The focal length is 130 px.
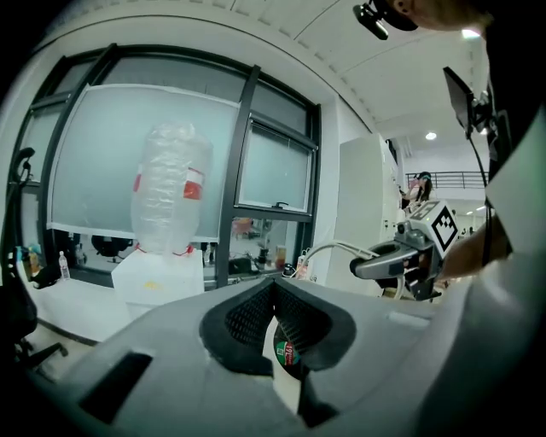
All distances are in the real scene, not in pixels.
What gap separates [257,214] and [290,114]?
4.125ft

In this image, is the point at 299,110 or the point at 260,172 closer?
the point at 260,172

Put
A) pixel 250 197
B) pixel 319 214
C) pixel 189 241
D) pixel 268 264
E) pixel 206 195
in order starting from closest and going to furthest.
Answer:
pixel 189 241, pixel 206 195, pixel 250 197, pixel 319 214, pixel 268 264

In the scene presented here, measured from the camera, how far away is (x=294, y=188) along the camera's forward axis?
1325mm

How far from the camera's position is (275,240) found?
147.7cm

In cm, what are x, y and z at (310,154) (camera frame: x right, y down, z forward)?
(43.5, -71.3, 139.0)

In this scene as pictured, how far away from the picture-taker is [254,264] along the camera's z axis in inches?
53.49

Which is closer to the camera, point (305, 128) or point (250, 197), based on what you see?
point (250, 197)

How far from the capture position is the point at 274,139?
45.74 inches

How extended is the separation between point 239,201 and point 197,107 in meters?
0.86

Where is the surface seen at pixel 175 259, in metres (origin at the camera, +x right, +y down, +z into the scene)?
(-0.342, 0.152, 0.373)

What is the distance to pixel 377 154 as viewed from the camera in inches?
32.63

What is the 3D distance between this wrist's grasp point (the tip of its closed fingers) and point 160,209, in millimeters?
392

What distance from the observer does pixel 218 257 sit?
893mm

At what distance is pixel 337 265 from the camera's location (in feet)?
3.63

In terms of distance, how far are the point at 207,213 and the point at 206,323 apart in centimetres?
98.6

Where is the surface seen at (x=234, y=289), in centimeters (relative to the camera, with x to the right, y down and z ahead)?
(-2.6, 5.1, 7.9)

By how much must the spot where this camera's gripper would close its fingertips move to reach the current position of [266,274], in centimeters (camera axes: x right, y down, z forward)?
(-7.8, 59.1, 122.2)

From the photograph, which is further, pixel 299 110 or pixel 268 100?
pixel 299 110

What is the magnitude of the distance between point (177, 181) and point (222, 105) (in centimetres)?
100.5

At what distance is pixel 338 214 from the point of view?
115.5 cm

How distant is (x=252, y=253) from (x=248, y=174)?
0.83 m

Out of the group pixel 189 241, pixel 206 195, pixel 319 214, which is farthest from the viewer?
pixel 319 214

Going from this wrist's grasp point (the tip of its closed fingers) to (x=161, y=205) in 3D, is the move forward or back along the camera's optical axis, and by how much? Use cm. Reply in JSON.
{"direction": "forward", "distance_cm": 19.3}

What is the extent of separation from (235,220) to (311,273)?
89.2 cm

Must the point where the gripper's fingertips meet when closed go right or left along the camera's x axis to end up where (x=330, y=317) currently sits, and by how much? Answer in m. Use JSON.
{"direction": "right", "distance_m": 0.018}

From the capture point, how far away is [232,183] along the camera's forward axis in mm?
911
